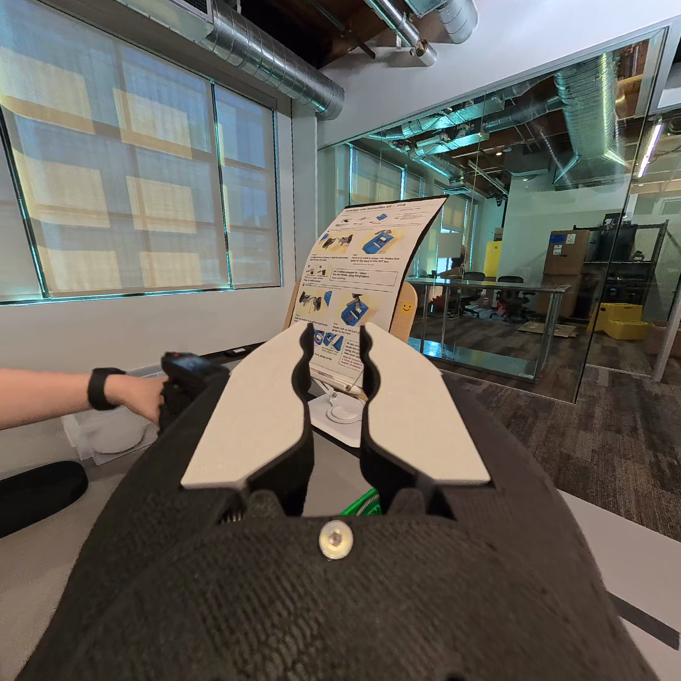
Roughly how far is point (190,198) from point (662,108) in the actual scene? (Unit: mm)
4315 mm
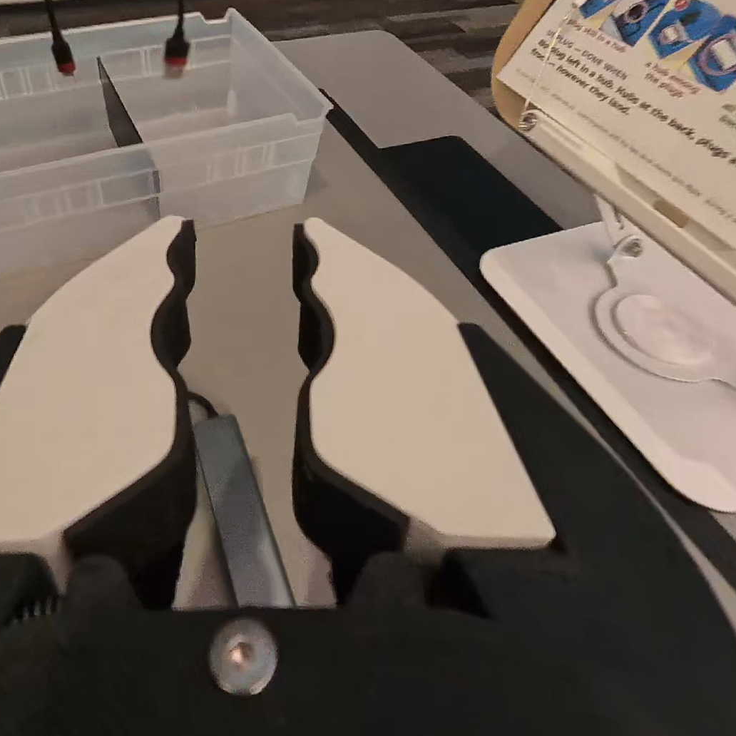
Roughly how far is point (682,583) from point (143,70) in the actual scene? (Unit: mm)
587 mm
